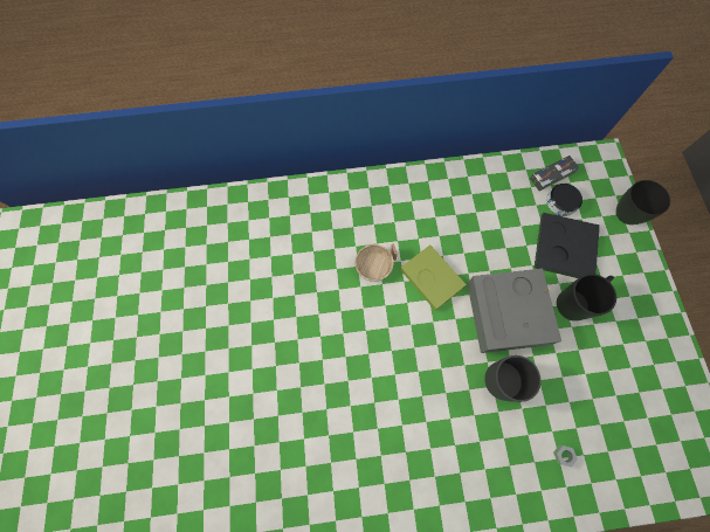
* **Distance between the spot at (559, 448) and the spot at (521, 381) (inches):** 6
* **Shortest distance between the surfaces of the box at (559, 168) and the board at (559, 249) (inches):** 3
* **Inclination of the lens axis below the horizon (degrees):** 72
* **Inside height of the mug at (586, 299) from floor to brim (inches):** 4
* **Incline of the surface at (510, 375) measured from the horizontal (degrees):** 1
